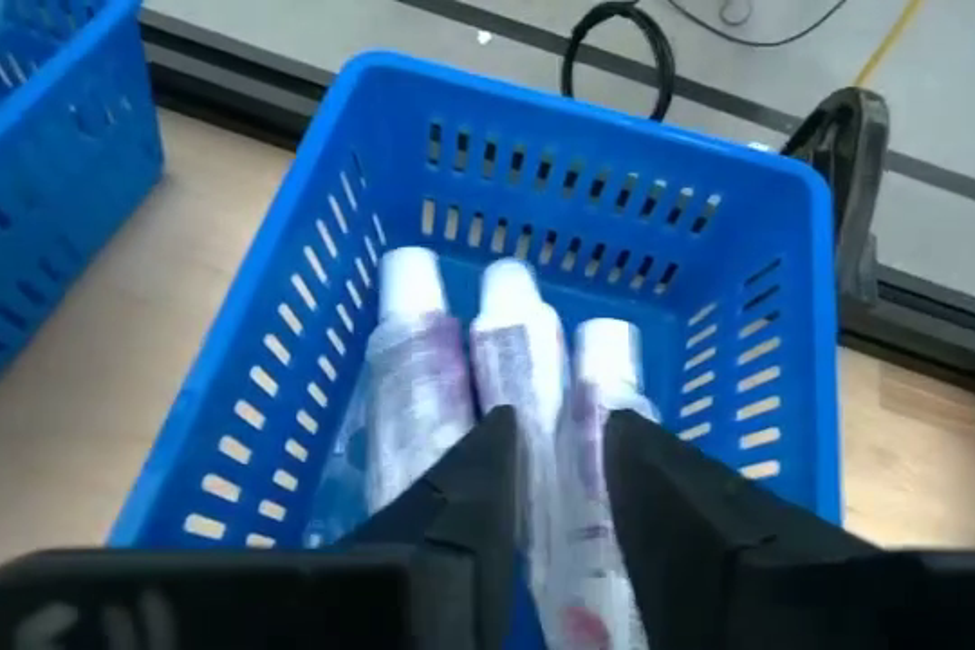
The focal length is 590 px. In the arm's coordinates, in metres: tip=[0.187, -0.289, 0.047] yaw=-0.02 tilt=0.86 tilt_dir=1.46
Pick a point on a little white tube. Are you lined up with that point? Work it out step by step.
Little white tube: pixel (542, 390)
Where the gripper would land if lowered vertically: (539, 454)
Offset right in the picture ≈ 0.002 m
Offset up in the picture ≈ 0.015 m
Picture right, in the arm's axes = (cos(yaw), sin(yaw)) = (cos(-0.02), sin(-0.02)) = (1.000, -0.020)
Picture up, in the arm's axes = (-sin(yaw), cos(yaw)) = (0.020, 1.000)
Move = offset right × picture right + offset up × picture up = 0.002 × (1.000, -0.020) + 0.015 × (0.020, 1.000) = (0.002, 0.015) m
New position = tip + move = (0.187, -0.289) + (0.002, 0.015) = (0.189, -0.274) m
Distance to move = √(0.002² + 0.015²) = 0.015 m
Lined up (within 0.02 m)? 0.015 < 0.02, so yes
